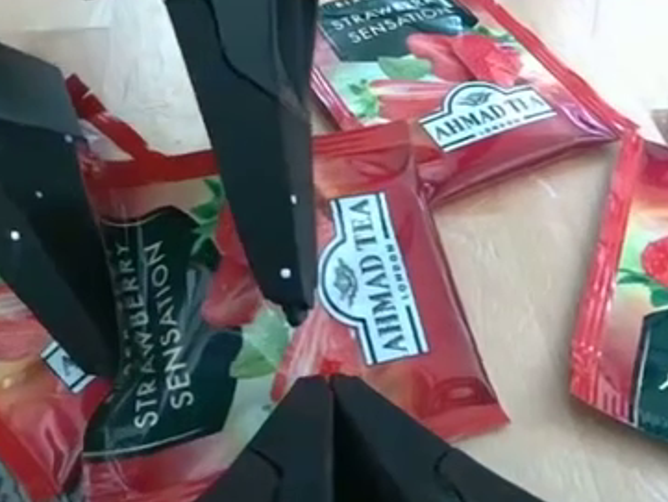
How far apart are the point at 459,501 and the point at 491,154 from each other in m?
0.089

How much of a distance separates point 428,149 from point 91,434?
3.50 inches

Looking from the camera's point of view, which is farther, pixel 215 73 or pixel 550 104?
pixel 550 104

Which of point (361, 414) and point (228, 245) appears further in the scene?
point (228, 245)

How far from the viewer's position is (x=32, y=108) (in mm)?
105

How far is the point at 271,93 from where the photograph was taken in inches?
3.87

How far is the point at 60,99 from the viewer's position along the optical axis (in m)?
0.115

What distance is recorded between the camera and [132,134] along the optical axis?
13.1 cm

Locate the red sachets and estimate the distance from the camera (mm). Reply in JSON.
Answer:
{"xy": [274, 319], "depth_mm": 106}

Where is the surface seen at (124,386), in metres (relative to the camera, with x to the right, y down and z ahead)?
(-0.036, 0.023, 0.099)

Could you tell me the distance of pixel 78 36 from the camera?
15.0 centimetres

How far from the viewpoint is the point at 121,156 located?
126 mm

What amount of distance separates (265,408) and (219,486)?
0.116ft

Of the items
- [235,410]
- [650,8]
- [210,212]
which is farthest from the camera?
[650,8]

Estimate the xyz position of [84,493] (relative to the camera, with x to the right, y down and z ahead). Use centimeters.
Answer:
(-4.0, 3.9, 9.0)

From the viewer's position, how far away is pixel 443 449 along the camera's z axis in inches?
2.94

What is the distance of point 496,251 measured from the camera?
0.121m

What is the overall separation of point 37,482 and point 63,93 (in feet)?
0.247
